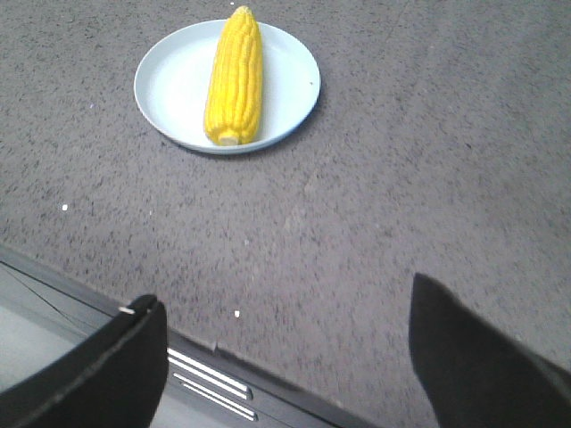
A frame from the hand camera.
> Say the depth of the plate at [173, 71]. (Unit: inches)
18.2 inches
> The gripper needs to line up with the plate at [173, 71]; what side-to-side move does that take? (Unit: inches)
4.7 inches left
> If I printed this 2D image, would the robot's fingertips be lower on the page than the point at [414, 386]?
no
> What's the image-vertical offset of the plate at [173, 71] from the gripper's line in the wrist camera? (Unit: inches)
1.5 inches up
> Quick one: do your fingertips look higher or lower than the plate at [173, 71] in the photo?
lower
